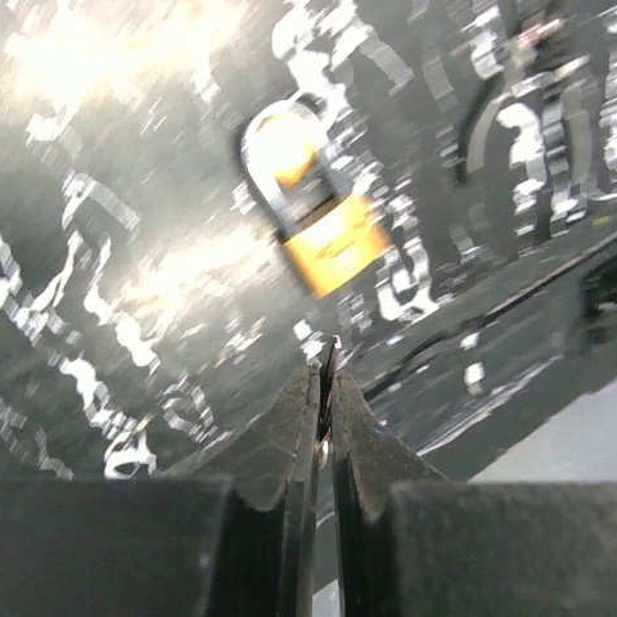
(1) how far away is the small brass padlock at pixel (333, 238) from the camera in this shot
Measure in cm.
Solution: 34.1
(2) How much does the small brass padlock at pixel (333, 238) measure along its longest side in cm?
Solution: 11.1
